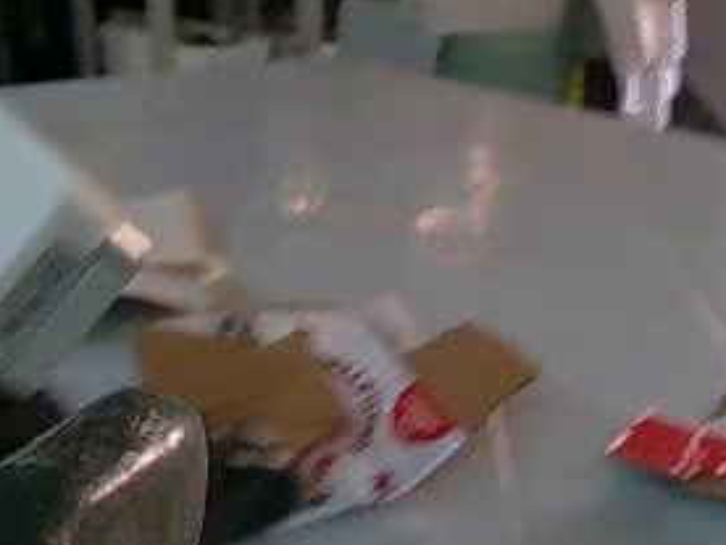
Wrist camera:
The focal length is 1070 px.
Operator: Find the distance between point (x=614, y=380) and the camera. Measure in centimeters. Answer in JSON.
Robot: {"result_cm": 41}
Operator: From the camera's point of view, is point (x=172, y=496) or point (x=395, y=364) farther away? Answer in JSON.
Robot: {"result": "point (x=395, y=364)"}
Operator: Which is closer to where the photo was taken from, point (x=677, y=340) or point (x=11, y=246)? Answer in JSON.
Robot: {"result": "point (x=11, y=246)"}
